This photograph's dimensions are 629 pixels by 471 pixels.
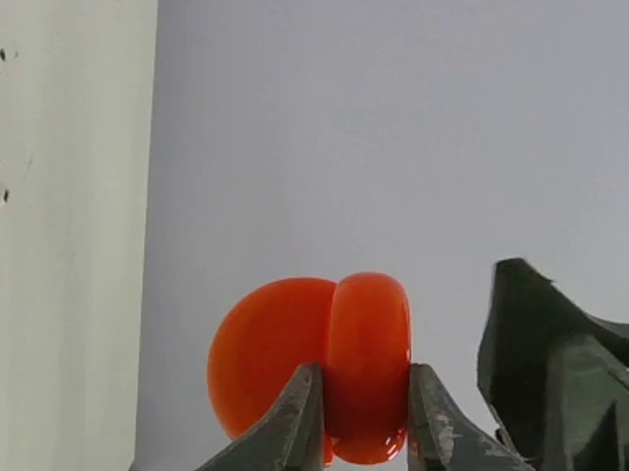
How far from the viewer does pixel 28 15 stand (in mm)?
357

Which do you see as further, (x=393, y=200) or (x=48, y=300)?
(x=393, y=200)

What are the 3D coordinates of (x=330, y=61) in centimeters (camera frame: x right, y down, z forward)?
(2.1, -21.1, 80.1)

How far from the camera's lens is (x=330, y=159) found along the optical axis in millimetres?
806

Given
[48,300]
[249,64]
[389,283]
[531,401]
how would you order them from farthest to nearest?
[249,64]
[48,300]
[531,401]
[389,283]

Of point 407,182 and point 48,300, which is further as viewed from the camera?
point 407,182

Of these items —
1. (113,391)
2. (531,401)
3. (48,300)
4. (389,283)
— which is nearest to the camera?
(389,283)

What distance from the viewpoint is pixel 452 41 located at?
31.95 inches

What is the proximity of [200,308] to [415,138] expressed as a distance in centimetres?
34.2

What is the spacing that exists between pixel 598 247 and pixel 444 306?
0.760ft

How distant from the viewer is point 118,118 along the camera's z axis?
578mm

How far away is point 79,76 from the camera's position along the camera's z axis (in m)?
0.453

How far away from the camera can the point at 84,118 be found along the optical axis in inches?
18.38

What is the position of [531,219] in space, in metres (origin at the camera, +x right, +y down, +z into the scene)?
(0.289, -0.021, 0.833)

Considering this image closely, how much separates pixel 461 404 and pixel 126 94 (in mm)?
562

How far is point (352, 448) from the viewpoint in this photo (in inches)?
5.45

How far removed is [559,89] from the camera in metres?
0.827

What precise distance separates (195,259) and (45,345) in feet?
1.285

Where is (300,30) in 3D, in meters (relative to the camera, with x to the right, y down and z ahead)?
(-0.015, -0.246, 0.796)

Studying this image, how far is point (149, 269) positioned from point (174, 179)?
0.112 m

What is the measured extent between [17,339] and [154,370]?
1.495 feet

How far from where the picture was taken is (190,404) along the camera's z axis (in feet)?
2.650

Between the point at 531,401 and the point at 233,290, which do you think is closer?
the point at 531,401
